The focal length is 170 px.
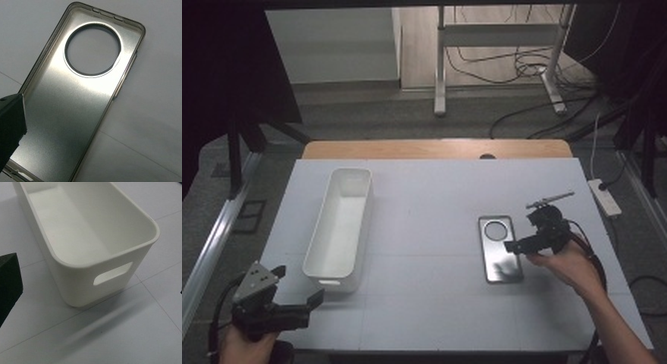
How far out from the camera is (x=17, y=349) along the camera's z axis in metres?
0.170

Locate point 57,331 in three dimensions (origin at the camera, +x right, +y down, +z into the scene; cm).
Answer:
(-3.7, 6.4, 18.2)

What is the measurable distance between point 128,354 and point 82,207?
0.752ft

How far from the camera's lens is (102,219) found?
0.751ft

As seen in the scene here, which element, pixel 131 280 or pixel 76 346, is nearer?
pixel 76 346

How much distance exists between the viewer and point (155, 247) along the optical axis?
0.261 metres

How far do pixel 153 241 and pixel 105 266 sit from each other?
0.045 m

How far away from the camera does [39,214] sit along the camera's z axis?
0.933ft

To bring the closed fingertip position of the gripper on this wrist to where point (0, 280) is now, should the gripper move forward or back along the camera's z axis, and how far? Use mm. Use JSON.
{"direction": "back", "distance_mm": 35}

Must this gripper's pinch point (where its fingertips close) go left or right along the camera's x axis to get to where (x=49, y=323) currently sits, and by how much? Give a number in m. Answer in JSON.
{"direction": "left", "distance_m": 0.052}

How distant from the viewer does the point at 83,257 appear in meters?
0.238

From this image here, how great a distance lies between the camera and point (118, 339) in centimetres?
18.1

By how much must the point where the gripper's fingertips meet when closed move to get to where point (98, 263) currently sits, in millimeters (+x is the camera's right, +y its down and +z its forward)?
(0, -2, 11)

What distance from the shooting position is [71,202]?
0.994ft

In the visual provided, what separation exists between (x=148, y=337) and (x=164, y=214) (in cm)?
23.4

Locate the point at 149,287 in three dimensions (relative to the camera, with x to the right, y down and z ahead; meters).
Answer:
(0.078, 0.020, 0.219)

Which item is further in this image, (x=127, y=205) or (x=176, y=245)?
(x=176, y=245)

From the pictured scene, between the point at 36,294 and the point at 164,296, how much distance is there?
16.3 centimetres

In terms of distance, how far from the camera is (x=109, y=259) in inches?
4.78

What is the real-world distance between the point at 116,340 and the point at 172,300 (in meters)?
0.092

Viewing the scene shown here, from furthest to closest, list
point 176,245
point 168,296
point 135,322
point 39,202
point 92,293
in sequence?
point 39,202, point 176,245, point 168,296, point 135,322, point 92,293

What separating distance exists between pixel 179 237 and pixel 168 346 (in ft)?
0.603

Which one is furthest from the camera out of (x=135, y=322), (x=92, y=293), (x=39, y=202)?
(x=39, y=202)

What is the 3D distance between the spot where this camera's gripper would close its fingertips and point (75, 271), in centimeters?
1.9

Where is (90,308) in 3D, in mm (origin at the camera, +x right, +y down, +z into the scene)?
(0, 43, 199)

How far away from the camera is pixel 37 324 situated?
0.185 m

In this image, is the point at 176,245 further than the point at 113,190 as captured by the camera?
Yes
